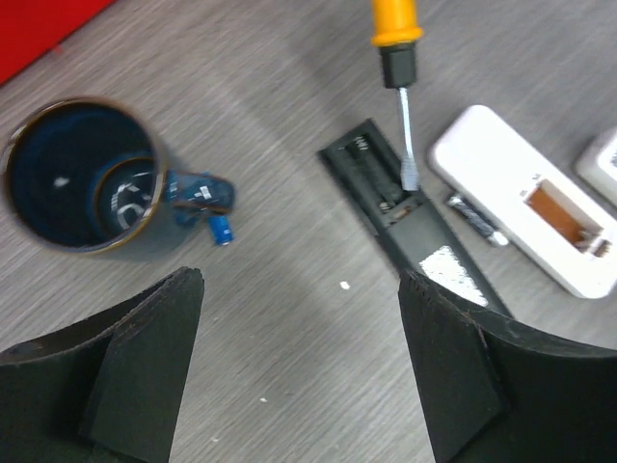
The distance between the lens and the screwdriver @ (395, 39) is 14cm.
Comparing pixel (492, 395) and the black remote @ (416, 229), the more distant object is the black remote @ (416, 229).
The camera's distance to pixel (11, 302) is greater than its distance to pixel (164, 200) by 6cm.
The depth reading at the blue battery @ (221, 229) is 21cm.
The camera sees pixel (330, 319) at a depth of 22cm.
